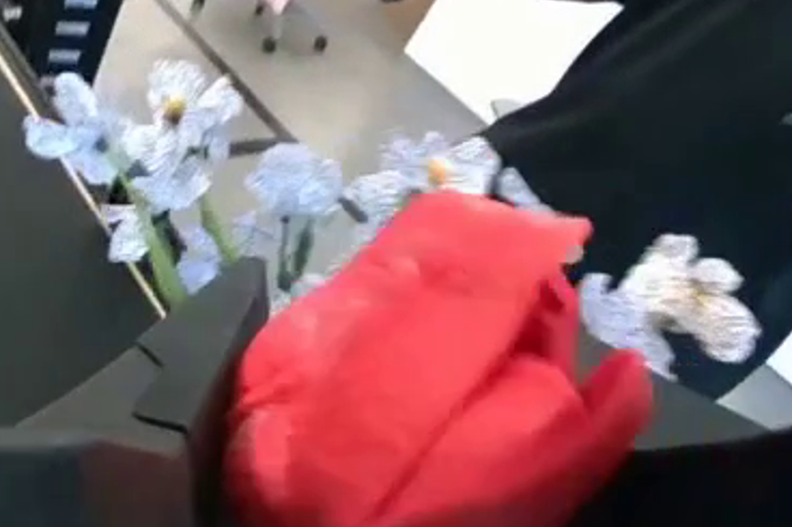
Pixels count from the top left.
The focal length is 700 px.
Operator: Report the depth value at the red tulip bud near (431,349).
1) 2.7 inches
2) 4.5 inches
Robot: 1
